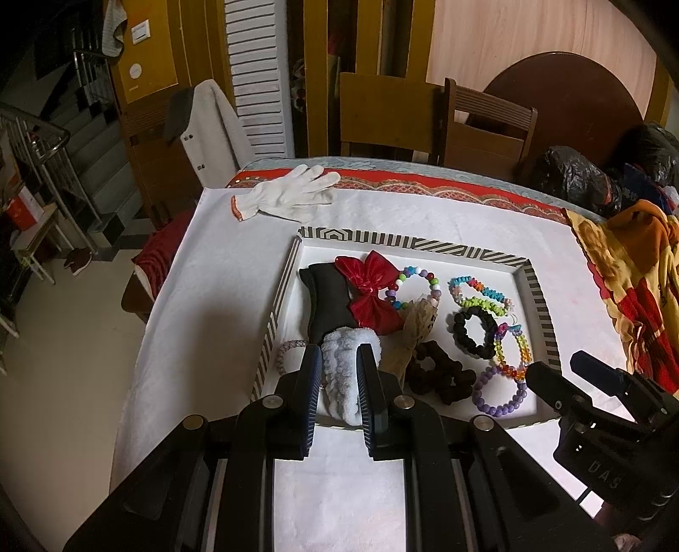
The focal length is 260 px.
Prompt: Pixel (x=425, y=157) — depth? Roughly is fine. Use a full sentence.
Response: The z-distance from the camera to pixel (x=425, y=157) is 884 mm.

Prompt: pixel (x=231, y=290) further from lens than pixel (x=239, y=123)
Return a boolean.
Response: false

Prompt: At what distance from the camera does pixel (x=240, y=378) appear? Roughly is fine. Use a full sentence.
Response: The depth of pixel (x=240, y=378) is 247 mm.

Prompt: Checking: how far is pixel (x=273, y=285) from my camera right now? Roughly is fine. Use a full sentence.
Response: Pixel (x=273, y=285) is at a depth of 316 mm.

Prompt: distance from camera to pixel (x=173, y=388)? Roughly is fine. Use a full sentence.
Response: Pixel (x=173, y=388) is at a depth of 233 mm.

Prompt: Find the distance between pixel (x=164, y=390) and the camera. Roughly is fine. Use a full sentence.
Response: The distance from the camera to pixel (x=164, y=390) is 230 mm.

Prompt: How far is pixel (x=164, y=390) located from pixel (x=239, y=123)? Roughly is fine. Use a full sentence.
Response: Taking depth into account, pixel (x=164, y=390) and pixel (x=239, y=123) are 864 mm apart.

